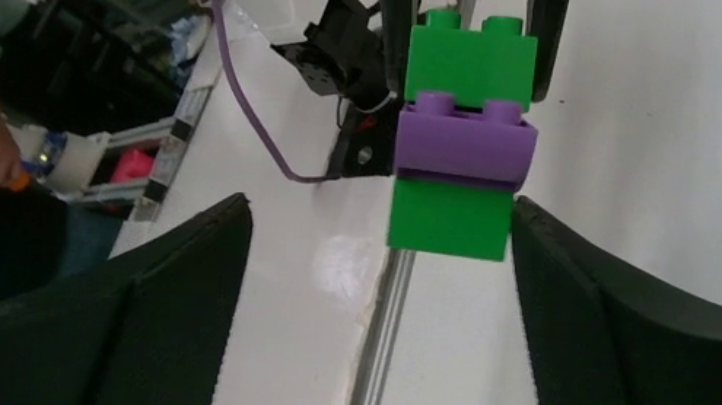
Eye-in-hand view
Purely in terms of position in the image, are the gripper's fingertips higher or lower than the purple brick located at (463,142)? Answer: lower
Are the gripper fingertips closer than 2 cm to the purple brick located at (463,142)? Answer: no
